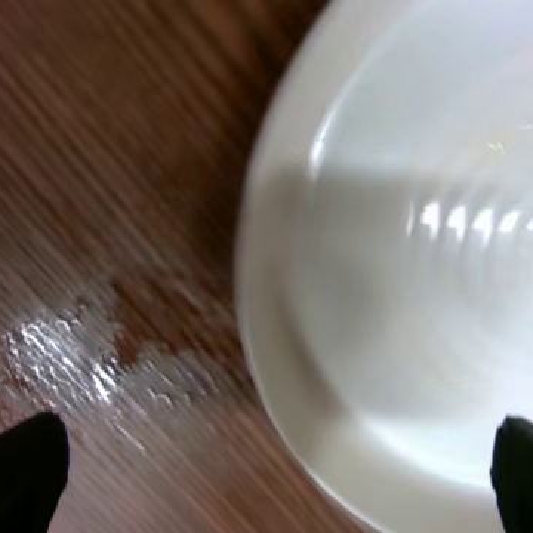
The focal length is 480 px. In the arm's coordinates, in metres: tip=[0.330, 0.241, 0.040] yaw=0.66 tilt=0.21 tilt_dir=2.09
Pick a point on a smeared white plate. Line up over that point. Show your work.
Smeared white plate: at (496, 228)
Spot straight below the gripper: (272, 350)
Offset right in the picture ≈ 0.061 m
Offset up in the picture ≈ 0.035 m
Picture right, in the arm's axes = (cos(yaw), sin(yaw)) = (cos(0.66), sin(0.66)) = (0.790, 0.613)
Picture up, in the arm's axes = (-sin(yaw), cos(yaw)) = (-0.613, 0.790)
Move = offset right × picture right + offset up × picture up = 0.061 × (0.790, 0.613) + 0.035 × (-0.613, 0.790) = (0.027, 0.065) m
Goal = tip + move = (0.330, 0.241) + (0.027, 0.065) = (0.357, 0.306) m
Distance to move = √(0.027² + 0.065²) = 0.070 m
Lined up to begin with (within 0.02 m)? 0.070 ≥ 0.02, so no
